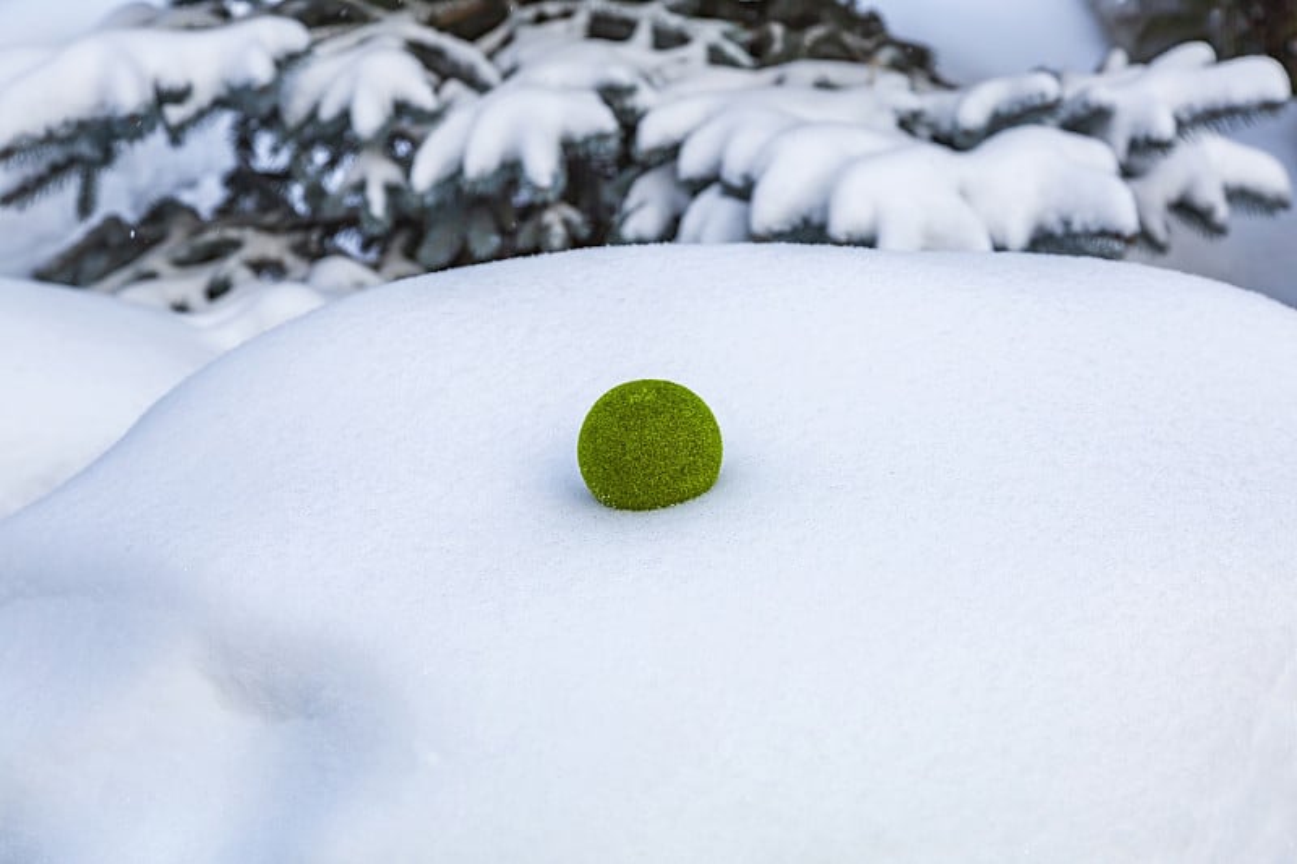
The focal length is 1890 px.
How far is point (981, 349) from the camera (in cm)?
114.2
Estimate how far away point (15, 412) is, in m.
1.400
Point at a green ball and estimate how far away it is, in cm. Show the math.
Pixel: (649, 446)
Endpoints: (577, 457), (719, 435)
Apparent size = √((719 − 577)² + (457 − 435)²) = 144 px
Real size ≈ 8.0 cm
Depth = focal length × real size / apparent size = 1890 × 8.0 / 144 = 105.0 cm
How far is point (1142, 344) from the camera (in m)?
1.157
